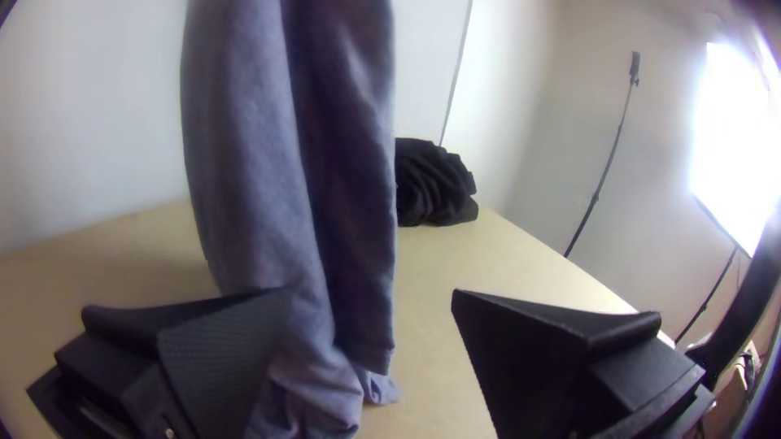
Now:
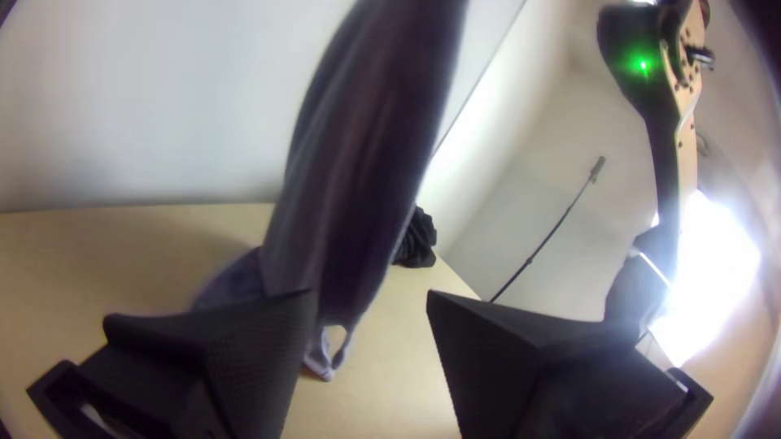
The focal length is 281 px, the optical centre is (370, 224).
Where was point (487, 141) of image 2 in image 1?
[507, 70]
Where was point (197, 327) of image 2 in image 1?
on the gripper
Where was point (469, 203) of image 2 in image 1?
[512, 150]
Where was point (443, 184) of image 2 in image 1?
[475, 131]
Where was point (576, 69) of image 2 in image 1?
out of view
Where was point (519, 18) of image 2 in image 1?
out of view
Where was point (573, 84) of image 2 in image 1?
out of view
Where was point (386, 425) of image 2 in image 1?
out of view
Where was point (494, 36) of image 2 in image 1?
out of view
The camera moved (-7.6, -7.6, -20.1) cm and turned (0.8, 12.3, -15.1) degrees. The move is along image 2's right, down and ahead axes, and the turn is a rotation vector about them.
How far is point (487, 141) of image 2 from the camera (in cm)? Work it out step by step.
Same point in image 1: (507, 70)
Lens distortion: too large to triangulate
Depth ≈ 132.1 cm
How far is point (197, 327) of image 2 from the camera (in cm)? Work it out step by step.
Same point in image 1: it moves with the camera, so can't triangulate
Depth ≈ 4.8 cm
